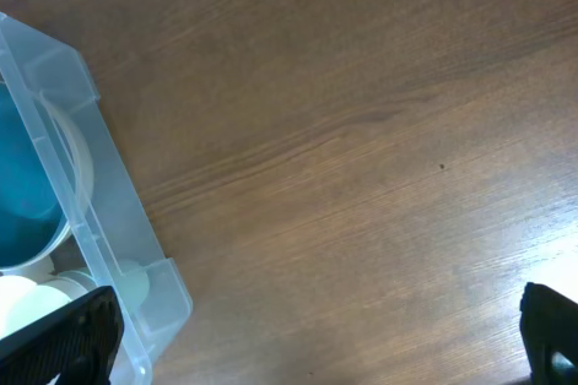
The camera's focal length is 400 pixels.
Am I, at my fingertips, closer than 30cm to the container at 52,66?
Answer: nope
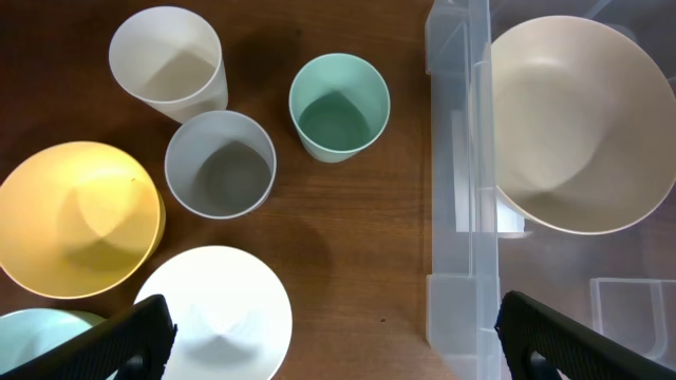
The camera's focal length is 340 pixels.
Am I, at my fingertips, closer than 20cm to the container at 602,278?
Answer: nope
